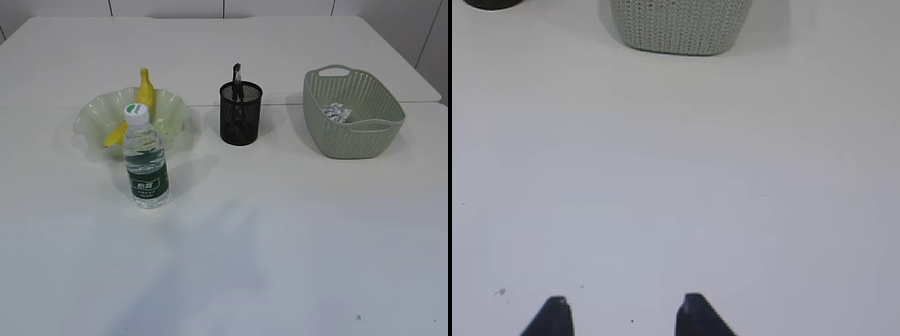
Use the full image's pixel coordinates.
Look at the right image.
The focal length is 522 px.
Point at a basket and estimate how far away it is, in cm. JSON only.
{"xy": [682, 13], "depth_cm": 49.6}
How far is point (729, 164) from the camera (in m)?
0.449
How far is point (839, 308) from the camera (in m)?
0.364
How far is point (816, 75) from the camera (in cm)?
52.9
